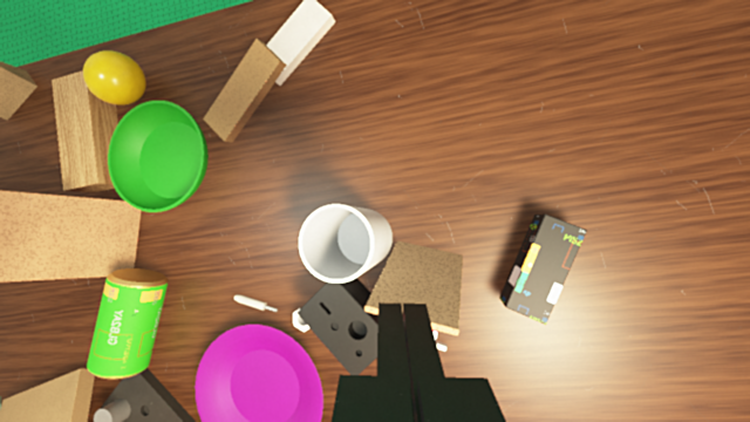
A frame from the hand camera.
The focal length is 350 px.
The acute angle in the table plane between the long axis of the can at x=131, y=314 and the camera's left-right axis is 76 deg.
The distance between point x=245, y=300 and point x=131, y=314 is 13 cm.
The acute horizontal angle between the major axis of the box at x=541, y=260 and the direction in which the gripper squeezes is 69 deg.
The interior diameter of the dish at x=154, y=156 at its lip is 14 cm.
